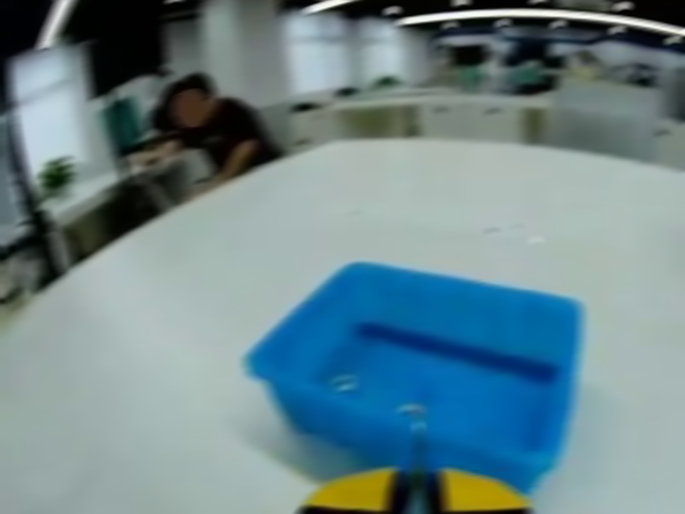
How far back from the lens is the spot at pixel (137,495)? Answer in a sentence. The range from the camera to the spot at pixel (137,495) is 18.1 cm.
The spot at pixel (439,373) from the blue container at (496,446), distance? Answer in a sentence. Between the spot at pixel (439,373) and the blue container at (496,446), the distance is 10.8 cm.
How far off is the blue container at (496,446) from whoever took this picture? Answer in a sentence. The distance between the camera and the blue container at (496,446) comes out to 12.8 cm.
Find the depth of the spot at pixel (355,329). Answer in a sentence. Looking through the camera, the spot at pixel (355,329) is about 29.0 cm away.
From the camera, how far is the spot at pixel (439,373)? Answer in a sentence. The estimated depth of the spot at pixel (439,373) from the camera is 23.7 cm.
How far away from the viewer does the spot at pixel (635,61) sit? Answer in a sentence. The z-distance from the camera to the spot at pixel (635,61) is 325.8 cm.
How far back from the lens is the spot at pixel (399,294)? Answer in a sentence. The spot at pixel (399,294) has a depth from the camera of 26.5 cm.
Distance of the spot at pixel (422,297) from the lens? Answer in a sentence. The spot at pixel (422,297) lies at roughly 25.6 cm from the camera.
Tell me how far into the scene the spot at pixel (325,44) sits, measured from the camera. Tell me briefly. The depth of the spot at pixel (325,44) is 476.6 cm.
